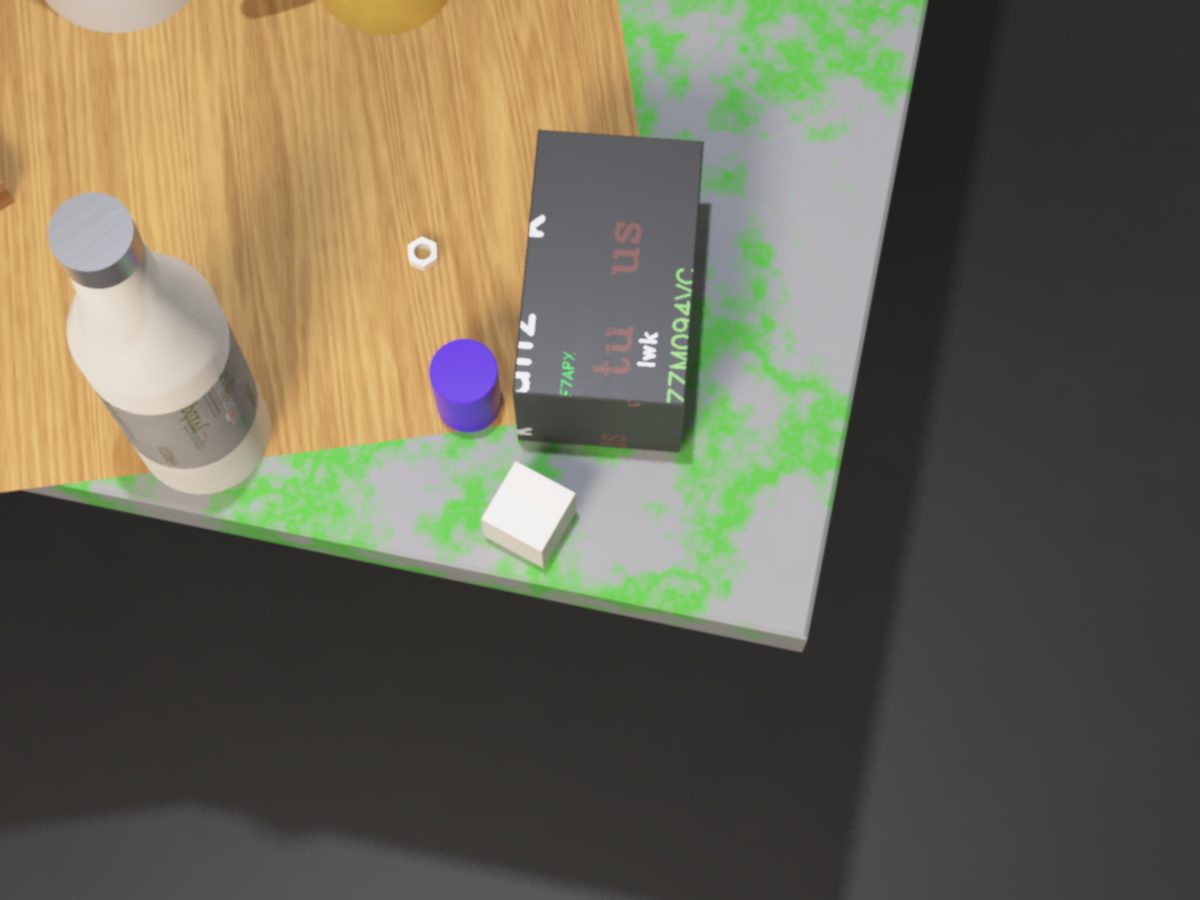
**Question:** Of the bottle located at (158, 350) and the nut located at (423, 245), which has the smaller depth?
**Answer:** The nearer one is the bottle.

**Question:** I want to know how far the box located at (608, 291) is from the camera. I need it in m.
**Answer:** Roughly 0.943 m.

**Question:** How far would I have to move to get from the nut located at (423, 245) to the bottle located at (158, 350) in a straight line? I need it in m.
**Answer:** They're about 0.208 m apart.

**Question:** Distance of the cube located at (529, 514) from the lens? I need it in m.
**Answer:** Depth: 0.954 m.

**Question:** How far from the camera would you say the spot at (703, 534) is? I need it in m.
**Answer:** I'd estimate 0.982 m.

